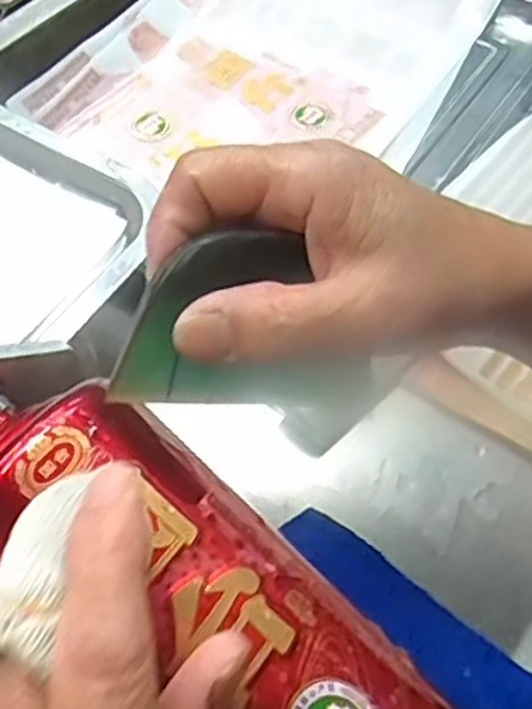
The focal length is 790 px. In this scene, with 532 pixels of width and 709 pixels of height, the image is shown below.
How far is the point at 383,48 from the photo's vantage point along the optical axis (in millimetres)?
543

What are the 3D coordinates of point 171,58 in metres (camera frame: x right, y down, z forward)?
(-0.065, -0.205, 0.526)

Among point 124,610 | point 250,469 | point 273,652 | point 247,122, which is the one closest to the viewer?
point 124,610

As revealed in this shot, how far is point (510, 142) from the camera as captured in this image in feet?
1.511

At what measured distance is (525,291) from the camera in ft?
0.805

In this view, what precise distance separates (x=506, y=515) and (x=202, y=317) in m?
0.210

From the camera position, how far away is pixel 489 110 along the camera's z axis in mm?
493

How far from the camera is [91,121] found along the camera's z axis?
0.493 meters

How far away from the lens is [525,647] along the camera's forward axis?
35.2 centimetres

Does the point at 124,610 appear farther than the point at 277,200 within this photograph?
No

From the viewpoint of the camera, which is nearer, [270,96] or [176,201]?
[176,201]

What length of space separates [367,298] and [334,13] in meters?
0.404

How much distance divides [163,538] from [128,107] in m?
0.357

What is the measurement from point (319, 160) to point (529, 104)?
313 mm

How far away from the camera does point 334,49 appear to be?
1.761ft

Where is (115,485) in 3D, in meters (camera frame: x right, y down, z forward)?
(-0.037, 0.031, 0.194)

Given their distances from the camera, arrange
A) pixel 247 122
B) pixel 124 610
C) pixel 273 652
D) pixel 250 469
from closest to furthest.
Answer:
pixel 124 610 < pixel 273 652 < pixel 250 469 < pixel 247 122

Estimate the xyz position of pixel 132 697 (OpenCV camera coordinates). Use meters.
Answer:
(-0.028, 0.070, 0.169)

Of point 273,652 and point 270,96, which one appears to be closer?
point 273,652

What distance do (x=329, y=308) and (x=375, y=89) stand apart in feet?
1.100

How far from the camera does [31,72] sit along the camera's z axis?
1.623ft

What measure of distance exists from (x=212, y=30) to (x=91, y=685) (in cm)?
48.1

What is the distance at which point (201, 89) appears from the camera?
0.513 m
